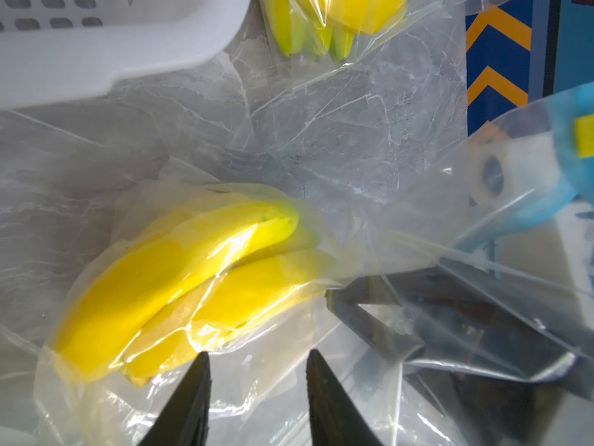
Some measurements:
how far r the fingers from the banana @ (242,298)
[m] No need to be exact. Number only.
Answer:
0.05
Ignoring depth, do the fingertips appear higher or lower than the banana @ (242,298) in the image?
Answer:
lower
